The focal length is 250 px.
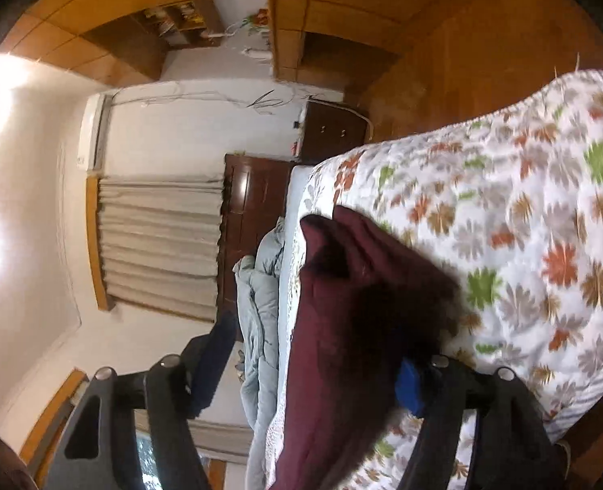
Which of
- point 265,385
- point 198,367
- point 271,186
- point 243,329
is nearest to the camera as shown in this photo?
point 198,367

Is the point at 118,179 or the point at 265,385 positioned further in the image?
the point at 118,179

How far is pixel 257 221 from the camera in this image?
2048 mm

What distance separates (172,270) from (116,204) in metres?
0.917

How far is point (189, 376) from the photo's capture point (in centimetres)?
7.1

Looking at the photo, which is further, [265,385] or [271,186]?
[271,186]

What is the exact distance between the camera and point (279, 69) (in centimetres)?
157.2

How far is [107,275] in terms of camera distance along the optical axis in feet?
6.887

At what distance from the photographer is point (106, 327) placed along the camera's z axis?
224.8cm

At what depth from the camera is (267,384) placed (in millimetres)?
1240

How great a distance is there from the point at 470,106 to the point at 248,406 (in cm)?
196.5

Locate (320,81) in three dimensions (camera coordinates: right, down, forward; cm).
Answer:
(14.6, -134.6, 171.2)

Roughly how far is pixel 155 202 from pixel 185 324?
1282 millimetres

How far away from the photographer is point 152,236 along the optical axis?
6.729ft

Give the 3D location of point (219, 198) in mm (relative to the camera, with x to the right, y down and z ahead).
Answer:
(-698, -400, 1993)

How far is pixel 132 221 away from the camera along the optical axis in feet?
6.569

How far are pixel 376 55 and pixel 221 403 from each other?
316.1 cm

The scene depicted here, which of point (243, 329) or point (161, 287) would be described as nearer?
point (243, 329)

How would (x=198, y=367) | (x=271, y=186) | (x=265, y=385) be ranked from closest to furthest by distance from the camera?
(x=198, y=367), (x=265, y=385), (x=271, y=186)

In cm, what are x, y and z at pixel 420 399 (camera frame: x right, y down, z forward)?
(3.8, 4.9, 6.1)

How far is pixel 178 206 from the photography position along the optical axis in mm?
1993

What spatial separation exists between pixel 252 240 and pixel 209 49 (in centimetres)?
193.3

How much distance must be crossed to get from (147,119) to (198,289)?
5.827ft
